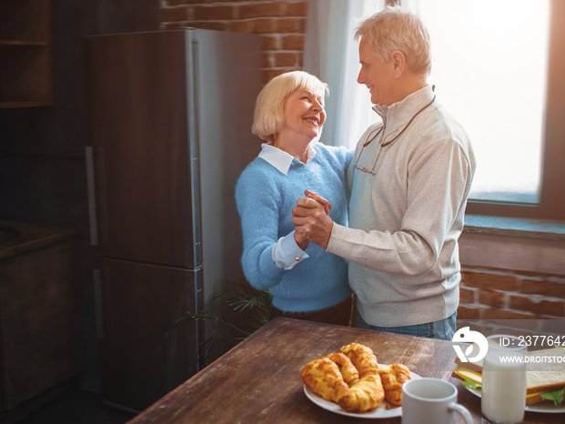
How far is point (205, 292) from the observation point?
2.47 meters

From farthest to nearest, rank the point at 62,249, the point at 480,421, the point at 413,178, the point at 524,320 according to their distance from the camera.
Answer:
the point at 62,249 → the point at 524,320 → the point at 413,178 → the point at 480,421

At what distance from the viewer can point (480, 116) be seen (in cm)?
263

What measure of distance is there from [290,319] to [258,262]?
0.62 ft

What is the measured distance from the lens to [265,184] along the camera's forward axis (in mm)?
1759

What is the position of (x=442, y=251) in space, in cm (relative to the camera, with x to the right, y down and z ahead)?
(44, 11, 158)

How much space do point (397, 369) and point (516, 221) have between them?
168cm

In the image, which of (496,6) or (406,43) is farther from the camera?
(496,6)

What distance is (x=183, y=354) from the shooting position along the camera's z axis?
249 cm

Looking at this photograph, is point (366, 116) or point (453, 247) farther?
point (366, 116)

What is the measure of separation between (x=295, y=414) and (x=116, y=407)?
196cm

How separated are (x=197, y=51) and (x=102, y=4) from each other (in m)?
0.83

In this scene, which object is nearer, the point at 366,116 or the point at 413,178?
the point at 413,178

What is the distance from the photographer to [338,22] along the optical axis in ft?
8.34

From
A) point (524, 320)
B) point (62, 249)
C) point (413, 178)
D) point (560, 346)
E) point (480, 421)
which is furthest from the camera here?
point (62, 249)

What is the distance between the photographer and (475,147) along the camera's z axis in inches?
105

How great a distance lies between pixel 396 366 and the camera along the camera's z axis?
3.75ft

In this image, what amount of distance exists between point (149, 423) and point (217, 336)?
1.46m

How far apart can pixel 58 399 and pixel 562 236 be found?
8.24ft

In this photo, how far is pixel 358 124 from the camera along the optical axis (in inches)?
101

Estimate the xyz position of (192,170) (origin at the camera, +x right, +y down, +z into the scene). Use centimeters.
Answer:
(-37, -17, 236)

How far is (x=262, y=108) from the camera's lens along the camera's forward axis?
1920mm

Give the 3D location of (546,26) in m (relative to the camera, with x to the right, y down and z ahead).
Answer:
(1.13, -0.80, 2.48)
